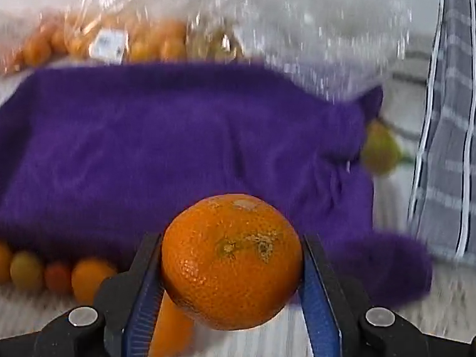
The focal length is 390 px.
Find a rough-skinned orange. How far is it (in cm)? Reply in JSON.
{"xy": [232, 261], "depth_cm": 9.5}
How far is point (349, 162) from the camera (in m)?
0.262
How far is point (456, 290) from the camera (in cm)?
20.2
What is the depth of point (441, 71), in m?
0.322
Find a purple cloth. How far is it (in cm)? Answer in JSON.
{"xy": [149, 152], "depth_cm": 32.0}
